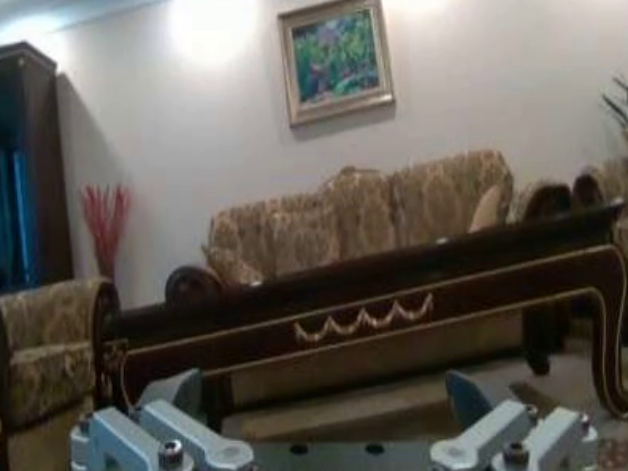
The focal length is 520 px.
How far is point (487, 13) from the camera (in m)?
3.761
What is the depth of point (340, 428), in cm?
207.1
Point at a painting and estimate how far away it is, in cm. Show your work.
Location: (333, 42)
Opposite edges: (285, 65), (386, 51)
Size in pixels = sqrt((386 - 285)^2 + (65 - 51)^2) = 102 px
Physical size ≈ 74.9 cm
Distance from the camera = focal length * physical size / size in pixels = 520 * 74.9 / 102 = 381.8 cm
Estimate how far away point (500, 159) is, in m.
3.392
